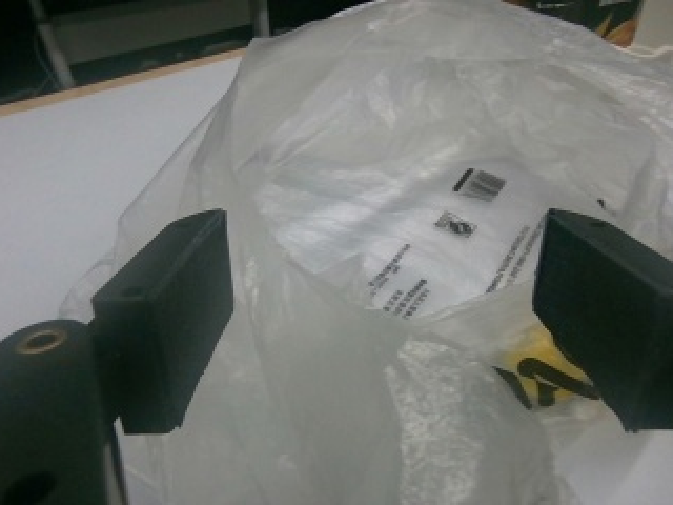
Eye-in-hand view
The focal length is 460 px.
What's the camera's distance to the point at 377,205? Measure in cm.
I'd estimate 28.9 centimeters.

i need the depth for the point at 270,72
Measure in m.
Depth: 0.206 meters.

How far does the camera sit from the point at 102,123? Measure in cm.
It's 36.9 centimeters away.

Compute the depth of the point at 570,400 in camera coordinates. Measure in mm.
It's roughly 167 millimeters from the lens.

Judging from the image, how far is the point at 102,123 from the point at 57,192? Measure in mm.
I'd say 96 millimeters.

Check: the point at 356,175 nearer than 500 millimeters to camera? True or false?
True.

